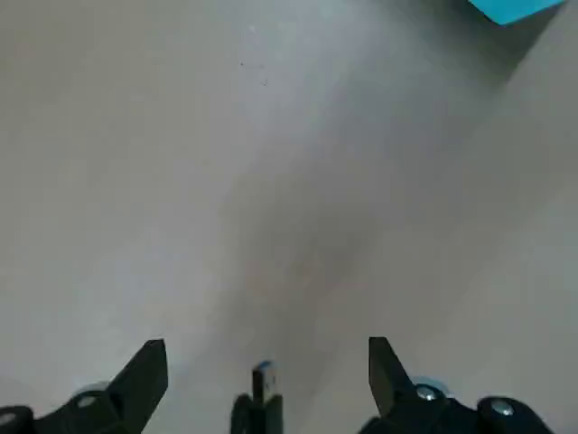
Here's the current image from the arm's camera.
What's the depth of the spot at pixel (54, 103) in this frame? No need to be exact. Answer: I'd say 14 in.
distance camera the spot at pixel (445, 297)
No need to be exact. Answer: 15 in from the camera.
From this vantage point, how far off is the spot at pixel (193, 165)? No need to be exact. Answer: 14 in from the camera.
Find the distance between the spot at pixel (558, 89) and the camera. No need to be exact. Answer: Estimated at 13 in.
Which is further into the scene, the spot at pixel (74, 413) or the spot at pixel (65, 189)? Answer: The spot at pixel (65, 189) is further away.
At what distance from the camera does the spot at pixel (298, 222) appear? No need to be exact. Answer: It's about 15 in away.
